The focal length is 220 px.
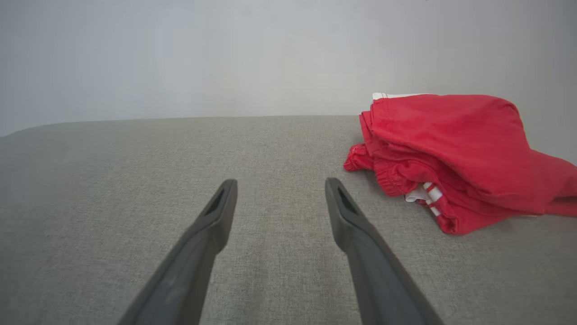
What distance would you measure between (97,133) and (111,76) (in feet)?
1.014

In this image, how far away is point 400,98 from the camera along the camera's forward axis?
10.68 inches

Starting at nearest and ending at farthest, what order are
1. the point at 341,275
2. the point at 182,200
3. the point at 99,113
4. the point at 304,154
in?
1. the point at 341,275
2. the point at 182,200
3. the point at 304,154
4. the point at 99,113

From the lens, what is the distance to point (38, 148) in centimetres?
33.3

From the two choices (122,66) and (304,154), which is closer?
(304,154)

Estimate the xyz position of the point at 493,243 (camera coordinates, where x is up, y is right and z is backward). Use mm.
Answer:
(-69, 175, -179)

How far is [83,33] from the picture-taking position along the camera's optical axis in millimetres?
515

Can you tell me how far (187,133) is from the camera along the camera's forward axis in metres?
0.347

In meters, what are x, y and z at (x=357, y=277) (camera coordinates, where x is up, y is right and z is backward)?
(-0.037, 0.023, -0.071)

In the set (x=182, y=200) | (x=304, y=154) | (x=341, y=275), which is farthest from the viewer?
(x=304, y=154)

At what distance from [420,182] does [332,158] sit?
109 mm

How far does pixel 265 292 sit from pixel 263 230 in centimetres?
5.0

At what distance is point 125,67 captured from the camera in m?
0.553

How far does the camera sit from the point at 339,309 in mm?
148

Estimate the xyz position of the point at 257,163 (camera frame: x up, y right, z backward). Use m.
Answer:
(-0.002, -0.036, -0.275)

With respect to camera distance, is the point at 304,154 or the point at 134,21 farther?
the point at 134,21

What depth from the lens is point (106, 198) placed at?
0.233 metres

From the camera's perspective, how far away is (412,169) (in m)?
0.186

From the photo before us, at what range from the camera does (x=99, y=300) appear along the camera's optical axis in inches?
6.22

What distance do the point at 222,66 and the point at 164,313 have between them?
0.573 m

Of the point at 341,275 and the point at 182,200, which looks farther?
the point at 182,200

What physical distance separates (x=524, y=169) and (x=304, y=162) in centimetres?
20.0

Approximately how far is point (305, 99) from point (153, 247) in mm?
480
